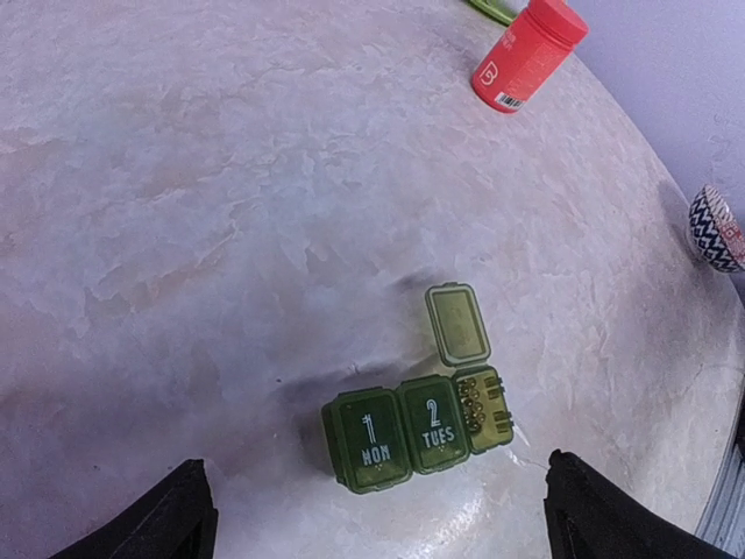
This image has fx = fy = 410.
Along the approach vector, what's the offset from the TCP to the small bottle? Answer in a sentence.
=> The along-axis distance from the fingertips to the small bottle works out to 0.24m.
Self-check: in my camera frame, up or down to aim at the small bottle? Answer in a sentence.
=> To aim directly at the small bottle, the end effector must shift, in its own camera frame, up.
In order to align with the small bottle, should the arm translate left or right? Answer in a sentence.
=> The side of the gripper that the small bottle is on is the right.
